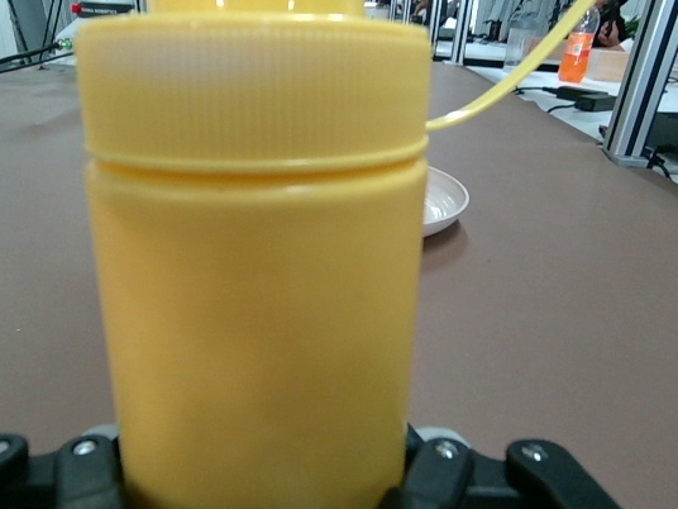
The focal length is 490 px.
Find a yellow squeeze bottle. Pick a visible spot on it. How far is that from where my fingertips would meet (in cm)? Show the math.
Where the fingertips would meet: at (285, 398), depth ≈ 16.4 cm
Yellow squeeze bottle: at (257, 170), depth ≈ 6.9 cm
Forward = object depth − fingertip depth = 6.9 − 16.4 = -9.5 cm
Right of the fingertips ≈ 0.2 cm
Down from the fingertips ≈ -6.7 cm
Distance = √(forward² + right² + down²) = √((-9.5)² + 0.2² + (-6.7)²) = 11.6 cm
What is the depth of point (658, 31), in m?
0.619
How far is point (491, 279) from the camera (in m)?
0.357
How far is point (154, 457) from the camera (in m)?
0.088
